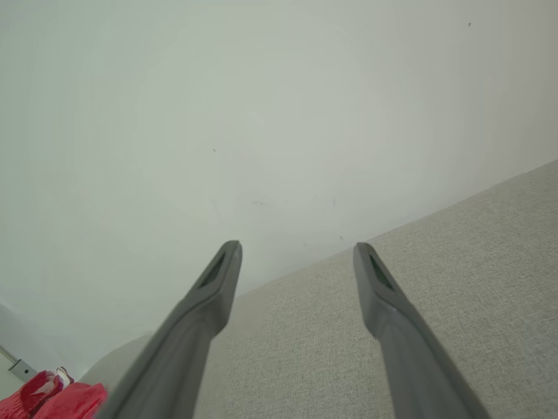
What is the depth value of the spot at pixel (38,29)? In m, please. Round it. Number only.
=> 0.64
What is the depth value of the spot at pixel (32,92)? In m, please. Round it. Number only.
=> 0.70
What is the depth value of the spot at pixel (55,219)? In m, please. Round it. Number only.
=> 0.83
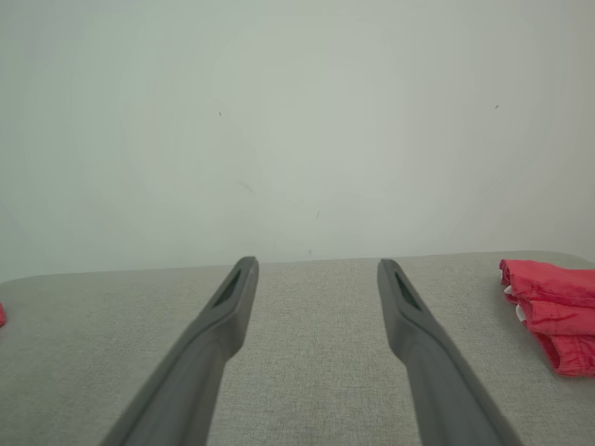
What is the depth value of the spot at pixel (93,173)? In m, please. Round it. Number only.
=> 0.77
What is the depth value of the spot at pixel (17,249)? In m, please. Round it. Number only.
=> 0.89
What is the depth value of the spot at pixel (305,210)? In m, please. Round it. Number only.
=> 0.70
